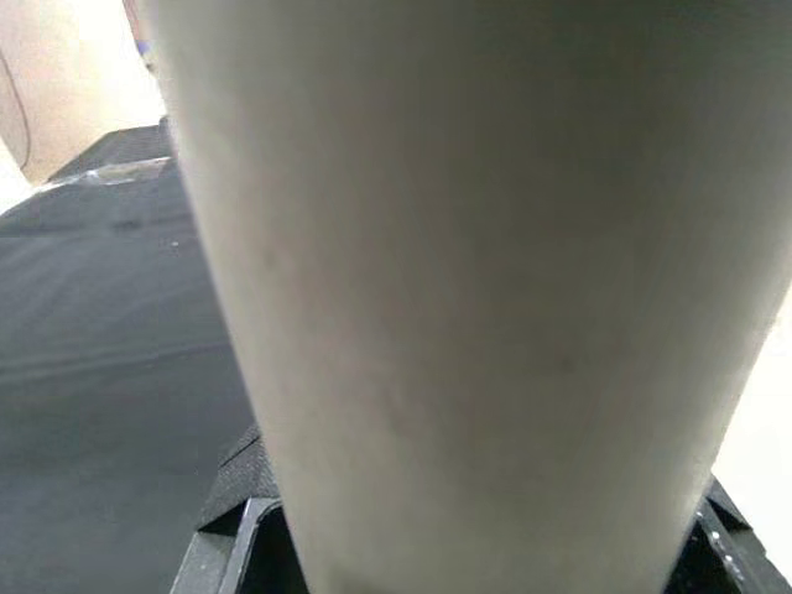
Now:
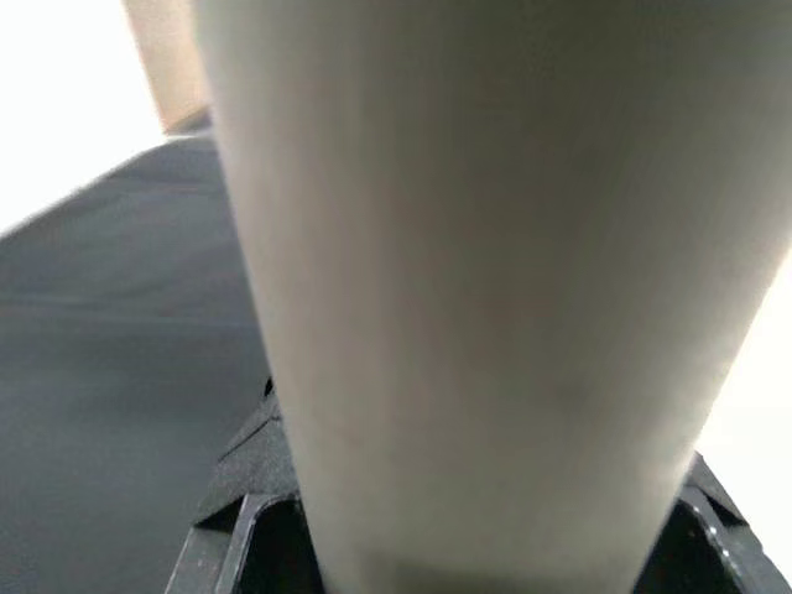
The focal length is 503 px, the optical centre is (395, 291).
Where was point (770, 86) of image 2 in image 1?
out of view
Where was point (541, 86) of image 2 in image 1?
out of view
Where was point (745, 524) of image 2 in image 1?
on the gripper
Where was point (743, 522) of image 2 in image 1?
on the gripper
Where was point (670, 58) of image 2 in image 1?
out of view
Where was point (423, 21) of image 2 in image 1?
out of view
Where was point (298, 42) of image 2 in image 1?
out of view
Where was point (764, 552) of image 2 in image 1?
on the gripper
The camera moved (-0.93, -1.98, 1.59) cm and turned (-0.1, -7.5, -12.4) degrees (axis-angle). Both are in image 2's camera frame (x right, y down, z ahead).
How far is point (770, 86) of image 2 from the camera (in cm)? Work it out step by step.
Same point in image 1: out of view, so can't triangulate
Depth by eye ~ 3.8 cm
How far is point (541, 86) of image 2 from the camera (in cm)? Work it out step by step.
Same point in image 1: out of view, so can't triangulate
Depth by eye ~ 3.6 cm
